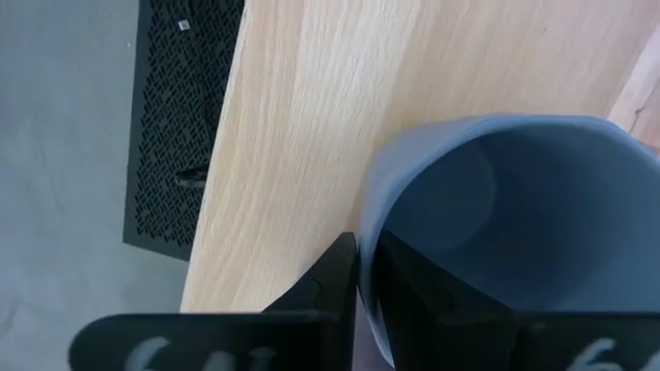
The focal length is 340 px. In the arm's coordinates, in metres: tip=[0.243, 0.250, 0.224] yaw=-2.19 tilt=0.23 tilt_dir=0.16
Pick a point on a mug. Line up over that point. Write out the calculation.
Mug: at (495, 237)
Spot straight below the gripper: (375, 195)
Gap right in the picture ≈ 0.058 m
Gap up in the picture ≈ -0.013 m
Picture right, in the arm's axes = (cos(yaw), sin(yaw)) = (cos(-2.19), sin(-2.19)) = (-0.580, -0.814)
Picture up, in the arm's axes = (-sin(yaw), cos(yaw)) = (0.814, -0.580)
Move = gap right · picture right + gap up · picture up = 0.058 · (-0.580, -0.814) + (-0.013) · (0.814, -0.580) = (-0.044, -0.040) m
Target = tip + move = (0.243, 0.250) + (-0.044, -0.040) = (0.199, 0.210) m
Distance to move = √((-0.044)² + (-0.040)²) = 0.059 m
Already lined up (within 0.02 m)? 0.059 ≥ 0.02, so no
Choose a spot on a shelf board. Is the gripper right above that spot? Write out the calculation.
Shelf board: at (290, 124)
Spot straight below the gripper: (375, 195)
Gap right in the picture ≈ -0.048 m
Gap up in the picture ≈ 0.041 m
Picture right, in the arm's axes = (cos(yaw), sin(yaw)) = (cos(-2.19), sin(-2.19)) = (-0.580, -0.814)
Picture up, in the arm's axes = (-sin(yaw), cos(yaw)) = (0.814, -0.580)
Move = gap right · picture right + gap up · picture up = -0.048 · (-0.580, -0.814) + 0.041 · (0.814, -0.580) = (0.061, 0.015) m
Target = tip + move = (0.243, 0.250) + (0.061, 0.015) = (0.304, 0.265) m
Distance to move = √(0.061² + 0.015²) = 0.063 m
Lined up (within 0.02 m)? 0.063 ≥ 0.02, so no
